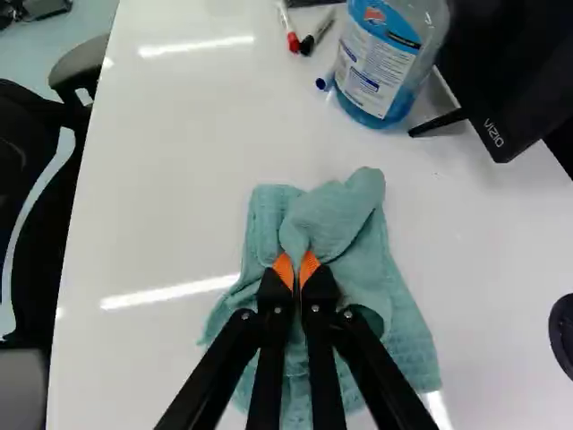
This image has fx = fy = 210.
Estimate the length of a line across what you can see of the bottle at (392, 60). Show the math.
Real size ≈ 10.0 cm
Opposite edges: (338, 49), (430, 68)
Size in the image = √((430 - 338)² + (68 - 49)²) = 94 px
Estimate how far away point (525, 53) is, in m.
0.17
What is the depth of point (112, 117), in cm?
28.2
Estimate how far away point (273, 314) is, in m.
0.12
